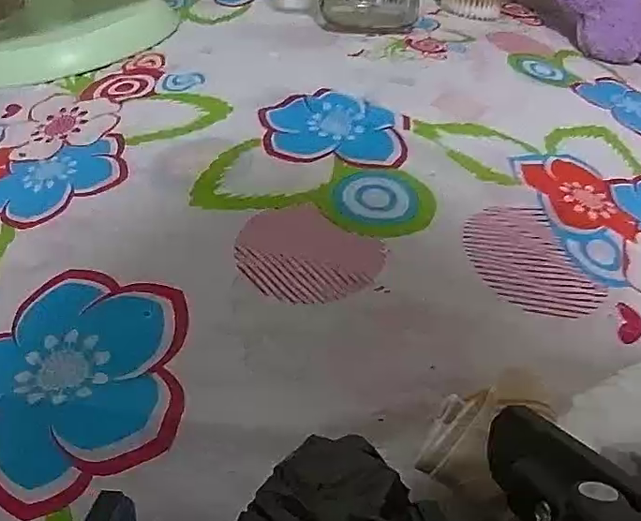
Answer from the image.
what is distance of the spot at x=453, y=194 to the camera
That's 24.1 centimeters.
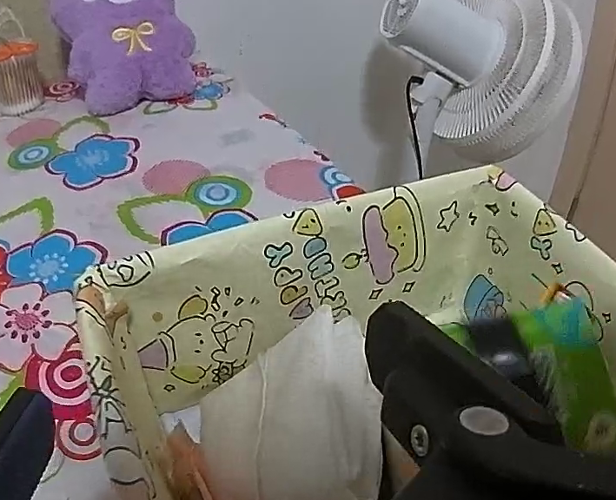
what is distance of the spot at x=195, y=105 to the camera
That's 51.8 centimeters.
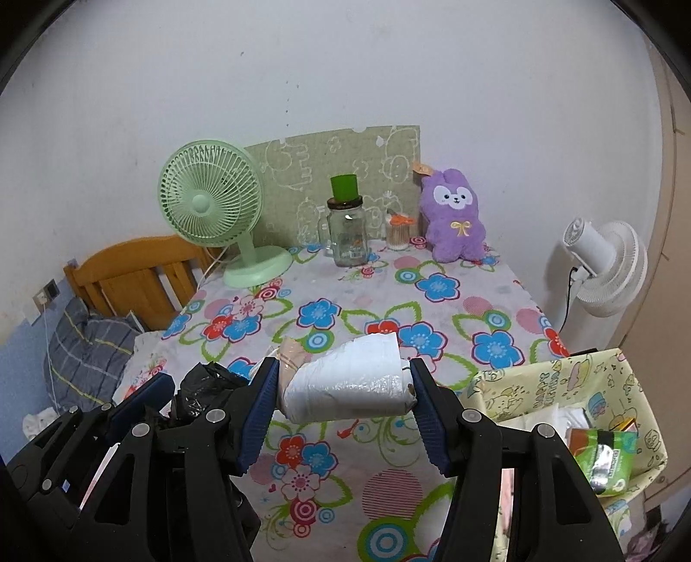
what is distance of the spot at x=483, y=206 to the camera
That's 59.7 centimeters.
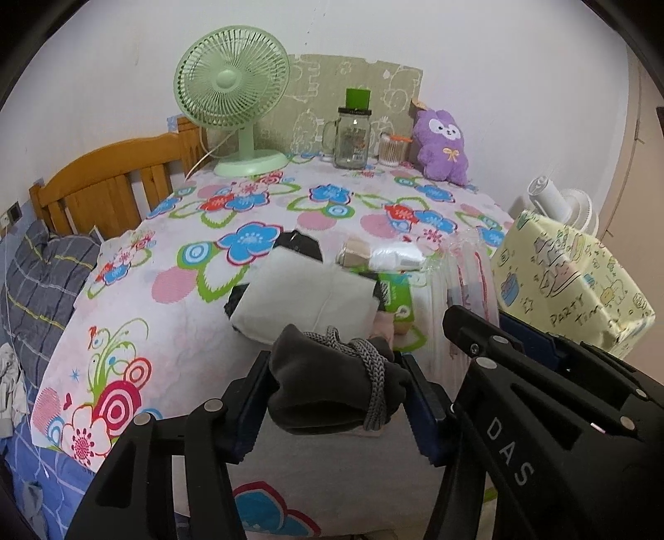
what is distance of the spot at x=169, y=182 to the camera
That's 59.3 centimeters.
